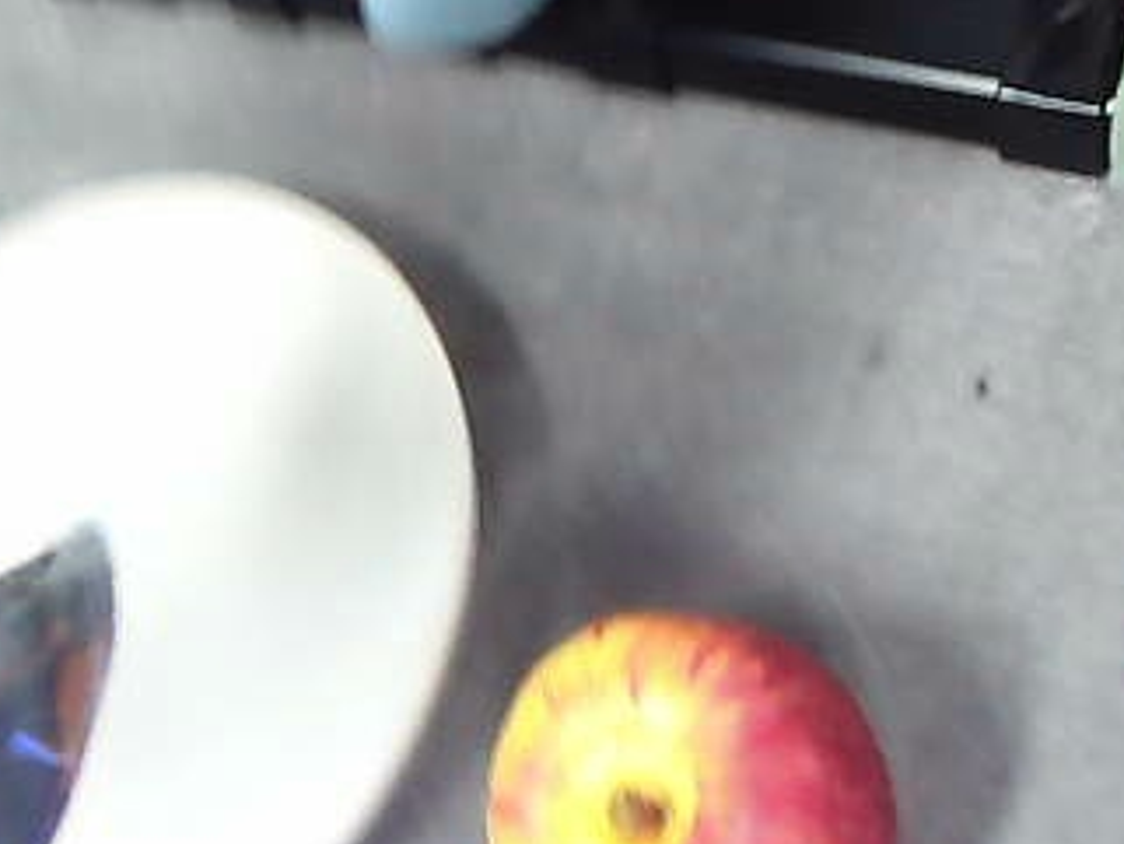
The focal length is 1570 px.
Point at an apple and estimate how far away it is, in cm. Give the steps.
Location: (691, 821)
Opposite edges: (492, 798), (894, 823)
Apparent size = √((894 − 492)² + (823 − 798)²) = 403 px
True size ≈ 6.9 cm
Distance = focal length × true size / apparent size = 1570 × 6.9 / 403 = 26.9 cm
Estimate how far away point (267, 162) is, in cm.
43.3
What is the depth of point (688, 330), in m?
0.368
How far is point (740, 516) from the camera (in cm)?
34.4
